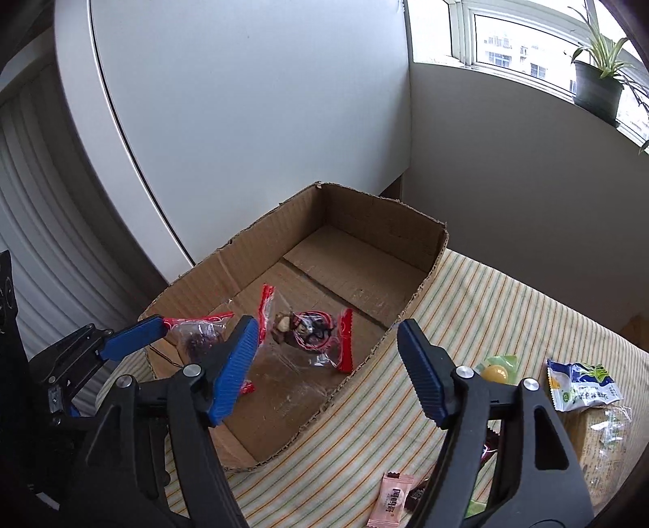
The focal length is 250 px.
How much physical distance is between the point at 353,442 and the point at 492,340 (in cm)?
15.1

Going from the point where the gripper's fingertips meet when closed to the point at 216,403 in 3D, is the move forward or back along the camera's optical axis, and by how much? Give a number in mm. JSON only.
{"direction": "back", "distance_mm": 65}

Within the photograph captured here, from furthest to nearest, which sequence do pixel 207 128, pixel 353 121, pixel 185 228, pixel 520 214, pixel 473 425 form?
1. pixel 520 214
2. pixel 353 121
3. pixel 185 228
4. pixel 207 128
5. pixel 473 425

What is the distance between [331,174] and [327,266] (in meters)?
0.22

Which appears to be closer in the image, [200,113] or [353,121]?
[200,113]

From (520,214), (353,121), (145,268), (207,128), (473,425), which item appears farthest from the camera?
(520,214)

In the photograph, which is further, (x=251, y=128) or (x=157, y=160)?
(x=251, y=128)

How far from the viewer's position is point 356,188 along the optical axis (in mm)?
507

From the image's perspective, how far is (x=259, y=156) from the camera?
0.971 ft

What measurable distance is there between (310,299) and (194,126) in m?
0.22

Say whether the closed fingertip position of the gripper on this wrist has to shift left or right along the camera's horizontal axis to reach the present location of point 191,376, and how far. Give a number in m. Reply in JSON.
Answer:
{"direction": "left", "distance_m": 0.046}

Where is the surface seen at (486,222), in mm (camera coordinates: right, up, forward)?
(455, 97, 599)

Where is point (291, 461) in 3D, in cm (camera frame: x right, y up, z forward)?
(-2.5, -15.4, 14.0)

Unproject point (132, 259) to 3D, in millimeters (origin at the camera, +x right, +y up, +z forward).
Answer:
(-307, -5, 310)

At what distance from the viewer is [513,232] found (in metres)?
0.55

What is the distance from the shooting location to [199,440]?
1.74 inches

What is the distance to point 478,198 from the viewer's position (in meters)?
0.58

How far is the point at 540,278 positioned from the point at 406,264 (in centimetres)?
63.8

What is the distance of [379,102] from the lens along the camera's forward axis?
0.44 meters

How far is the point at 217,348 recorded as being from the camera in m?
0.09

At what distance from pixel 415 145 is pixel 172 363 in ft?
2.33

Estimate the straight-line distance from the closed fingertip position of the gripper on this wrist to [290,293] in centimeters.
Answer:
12.9

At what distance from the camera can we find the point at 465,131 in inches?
19.31

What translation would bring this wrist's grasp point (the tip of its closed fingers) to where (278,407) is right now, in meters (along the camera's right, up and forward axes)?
(-0.038, -0.082, 0.039)

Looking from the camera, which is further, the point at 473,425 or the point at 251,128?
the point at 251,128

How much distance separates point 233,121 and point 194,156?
0.203ft

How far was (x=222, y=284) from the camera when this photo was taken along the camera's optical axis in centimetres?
24.1
